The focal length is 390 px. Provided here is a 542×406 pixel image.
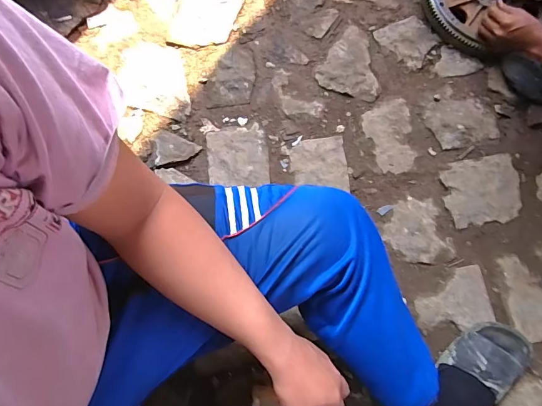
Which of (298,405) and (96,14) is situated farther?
(96,14)

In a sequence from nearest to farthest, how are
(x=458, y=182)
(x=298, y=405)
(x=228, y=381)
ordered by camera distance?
(x=298, y=405) < (x=228, y=381) < (x=458, y=182)

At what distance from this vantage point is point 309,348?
506 millimetres

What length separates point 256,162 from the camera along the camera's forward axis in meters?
0.902

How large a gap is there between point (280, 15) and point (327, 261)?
730 millimetres

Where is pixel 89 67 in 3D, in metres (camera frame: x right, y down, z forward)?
(-0.152, -0.114, 0.319)

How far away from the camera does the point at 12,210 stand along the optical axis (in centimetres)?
23.7

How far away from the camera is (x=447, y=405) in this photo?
72.9 centimetres

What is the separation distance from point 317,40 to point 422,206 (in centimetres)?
47.7

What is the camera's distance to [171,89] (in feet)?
3.005

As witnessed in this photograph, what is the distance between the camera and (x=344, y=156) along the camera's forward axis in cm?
91.4

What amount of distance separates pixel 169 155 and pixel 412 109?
0.587m

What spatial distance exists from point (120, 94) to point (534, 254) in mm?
908

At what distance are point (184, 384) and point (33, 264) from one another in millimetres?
615

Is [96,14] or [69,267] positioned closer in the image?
[69,267]

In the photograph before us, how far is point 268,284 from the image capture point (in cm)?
50.8

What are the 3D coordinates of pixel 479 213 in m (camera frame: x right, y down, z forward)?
(0.462, 0.021, 0.877)

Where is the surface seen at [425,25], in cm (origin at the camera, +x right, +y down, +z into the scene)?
(38.8, -44.8, 97.2)

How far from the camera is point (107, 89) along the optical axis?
0.340 m

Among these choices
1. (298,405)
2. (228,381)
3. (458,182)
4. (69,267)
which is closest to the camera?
(69,267)

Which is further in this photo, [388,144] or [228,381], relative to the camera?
[388,144]

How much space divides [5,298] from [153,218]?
171 mm

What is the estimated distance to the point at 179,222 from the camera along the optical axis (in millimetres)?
428
